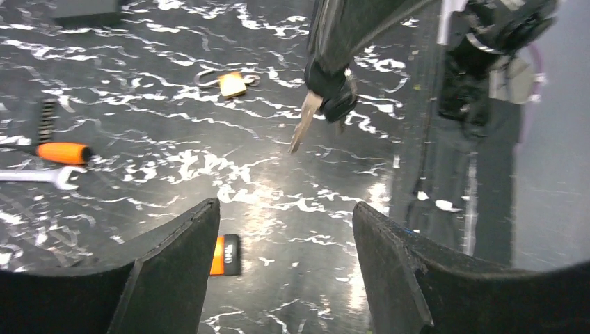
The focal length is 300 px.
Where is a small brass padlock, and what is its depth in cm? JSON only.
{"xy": [232, 83], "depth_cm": 43.8}
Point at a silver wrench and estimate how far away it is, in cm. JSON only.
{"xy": [37, 176], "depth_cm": 39.7}
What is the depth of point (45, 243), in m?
0.37
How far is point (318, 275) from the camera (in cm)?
35.6
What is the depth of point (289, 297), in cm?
34.8
